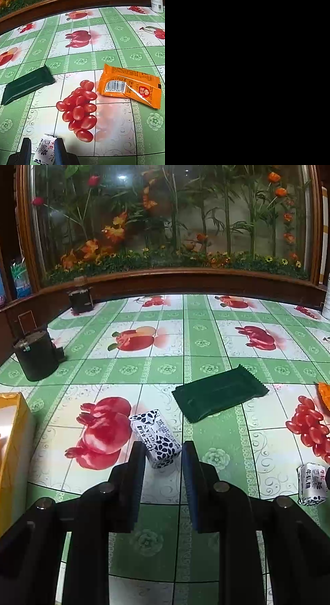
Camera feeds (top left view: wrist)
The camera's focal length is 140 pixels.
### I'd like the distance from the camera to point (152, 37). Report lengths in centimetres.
28.5cm

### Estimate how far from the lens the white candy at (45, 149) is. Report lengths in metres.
0.137m

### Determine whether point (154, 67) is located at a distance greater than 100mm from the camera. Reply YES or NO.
YES

